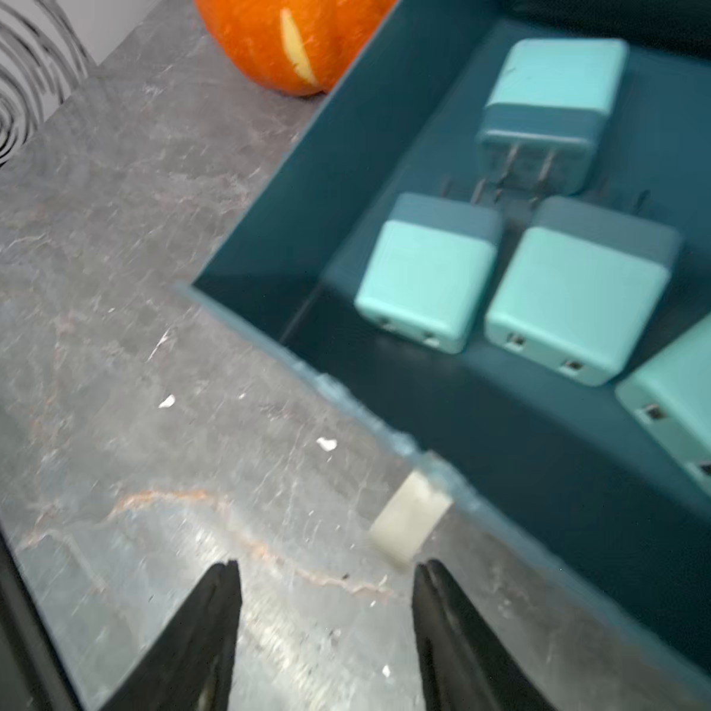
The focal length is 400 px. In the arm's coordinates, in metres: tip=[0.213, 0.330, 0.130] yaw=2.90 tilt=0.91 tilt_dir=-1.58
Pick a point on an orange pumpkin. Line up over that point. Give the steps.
Orange pumpkin: pixel (291, 42)
Spot straight below the gripper: (395, 559)
Gap right in the picture ≈ -0.039 m
Gap up in the picture ≈ 0.287 m
Picture right, in the arm's axes = (cos(yaw), sin(yaw)) = (cos(2.90), sin(2.90)) = (-0.971, 0.239)
Picture up, in the arm's axes = (-sin(yaw), cos(yaw)) = (-0.239, -0.971)
Move = gap right × picture right + gap up × picture up = -0.039 × (-0.971, 0.239) + 0.287 × (-0.239, -0.971) = (-0.031, -0.288) m
Target = tip + move = (0.213, 0.330) + (-0.031, -0.288) = (0.182, 0.042) m
Length of the move = √((-0.031)² + (-0.288)²) = 0.290 m
Lined up before moving (within 0.02 m)? 0.290 ≥ 0.02, so no
